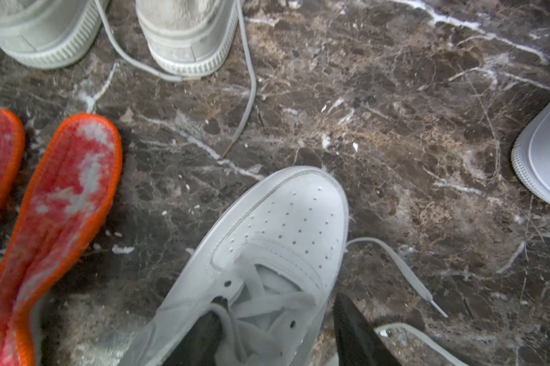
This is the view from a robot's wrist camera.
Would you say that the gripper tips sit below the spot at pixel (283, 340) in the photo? No
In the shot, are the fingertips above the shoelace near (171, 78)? No
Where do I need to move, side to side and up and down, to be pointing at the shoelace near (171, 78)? 110 millimetres left / 88 millimetres up
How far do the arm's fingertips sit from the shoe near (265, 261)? 31 millimetres
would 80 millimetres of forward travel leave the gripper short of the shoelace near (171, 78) Yes
